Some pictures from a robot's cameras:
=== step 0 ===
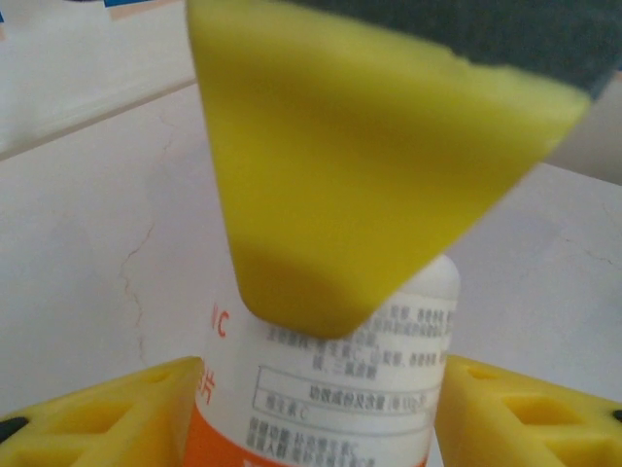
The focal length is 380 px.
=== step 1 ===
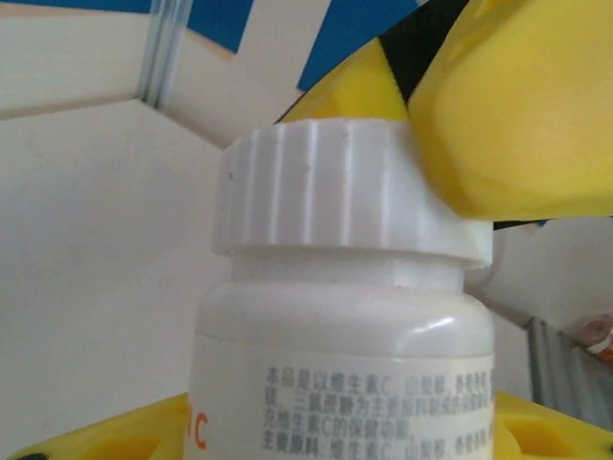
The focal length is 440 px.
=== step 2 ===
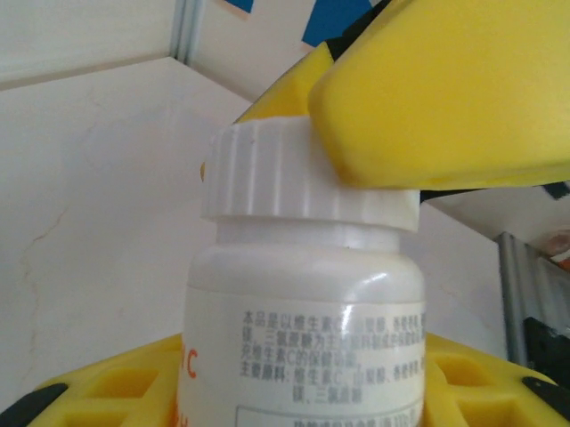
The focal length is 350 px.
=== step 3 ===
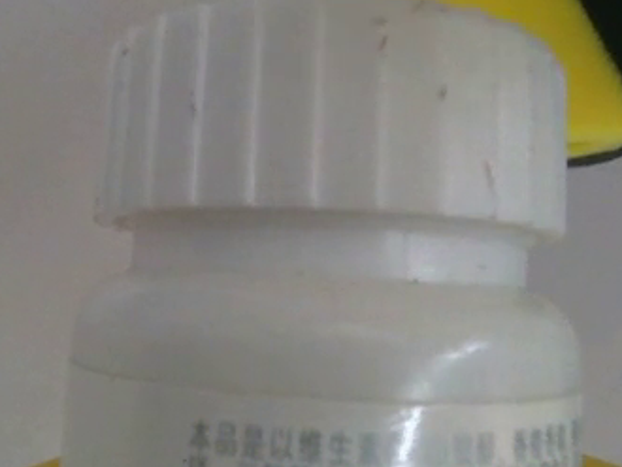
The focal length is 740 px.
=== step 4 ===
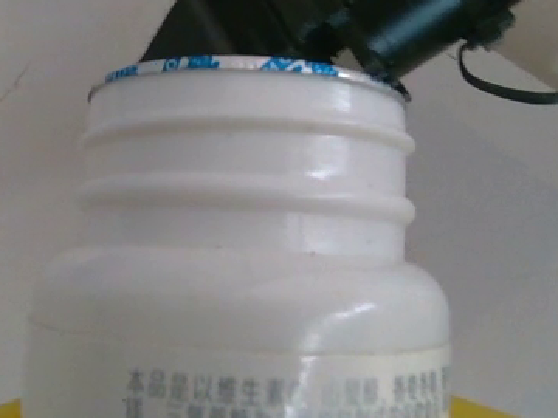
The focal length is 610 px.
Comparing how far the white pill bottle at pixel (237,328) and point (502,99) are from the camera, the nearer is the white pill bottle at pixel (237,328).
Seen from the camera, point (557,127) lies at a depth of 23.0 inches.
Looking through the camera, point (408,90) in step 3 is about 1.9 inches away.
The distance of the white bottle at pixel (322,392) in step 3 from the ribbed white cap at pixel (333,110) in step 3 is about 0.7 inches.
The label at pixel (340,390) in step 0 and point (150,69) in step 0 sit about 25.9 inches from each other.
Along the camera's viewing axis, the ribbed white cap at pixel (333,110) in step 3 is 1.9 inches out.
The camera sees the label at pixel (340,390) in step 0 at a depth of 2.2 inches.
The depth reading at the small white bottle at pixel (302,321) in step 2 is 1.9 inches.
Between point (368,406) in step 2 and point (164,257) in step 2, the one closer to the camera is point (368,406) in step 2.
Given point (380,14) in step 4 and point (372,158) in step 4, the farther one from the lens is point (380,14) in step 4.
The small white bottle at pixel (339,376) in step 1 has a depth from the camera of 1.9 inches.
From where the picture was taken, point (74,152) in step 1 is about 21.1 inches away.
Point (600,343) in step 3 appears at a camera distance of 14.2 inches.
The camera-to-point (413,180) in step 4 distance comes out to 18.1 inches.
